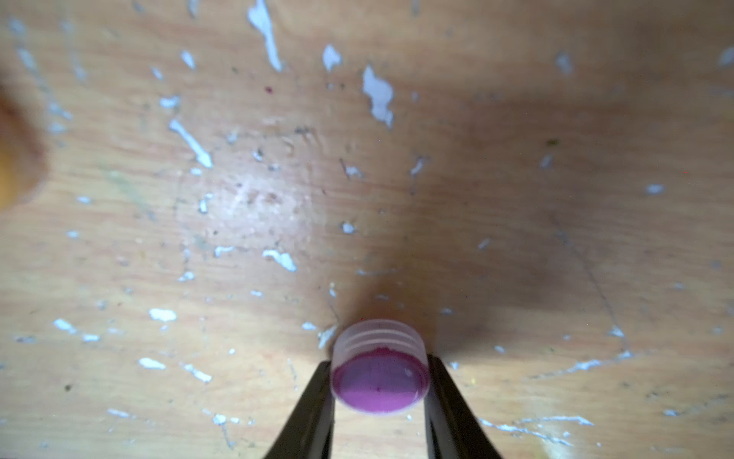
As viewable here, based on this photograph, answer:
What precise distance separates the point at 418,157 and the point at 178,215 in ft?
0.21

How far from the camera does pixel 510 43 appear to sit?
0.05 metres

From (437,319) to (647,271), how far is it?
63 millimetres

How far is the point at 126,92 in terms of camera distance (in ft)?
0.18

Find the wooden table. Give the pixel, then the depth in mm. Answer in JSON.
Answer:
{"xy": [238, 198], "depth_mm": 66}

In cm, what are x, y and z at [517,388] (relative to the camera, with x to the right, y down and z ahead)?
(6.0, 6.1, 10.5)

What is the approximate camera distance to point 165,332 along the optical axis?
0.09 m

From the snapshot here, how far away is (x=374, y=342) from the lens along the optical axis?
78mm

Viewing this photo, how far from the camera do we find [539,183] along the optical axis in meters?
0.06

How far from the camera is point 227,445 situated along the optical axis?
0.13 m

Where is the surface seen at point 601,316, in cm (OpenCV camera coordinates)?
(7.7, 2.8, 8.6)

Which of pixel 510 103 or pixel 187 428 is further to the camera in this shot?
pixel 187 428

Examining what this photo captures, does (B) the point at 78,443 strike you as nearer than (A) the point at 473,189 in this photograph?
No

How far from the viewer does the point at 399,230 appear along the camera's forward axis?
0.07 meters

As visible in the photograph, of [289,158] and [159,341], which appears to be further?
[159,341]

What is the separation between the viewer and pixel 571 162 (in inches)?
2.42

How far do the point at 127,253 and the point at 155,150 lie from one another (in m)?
0.03

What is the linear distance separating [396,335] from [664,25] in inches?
3.49

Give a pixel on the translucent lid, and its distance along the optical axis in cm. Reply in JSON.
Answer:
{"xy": [379, 373], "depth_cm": 7.8}
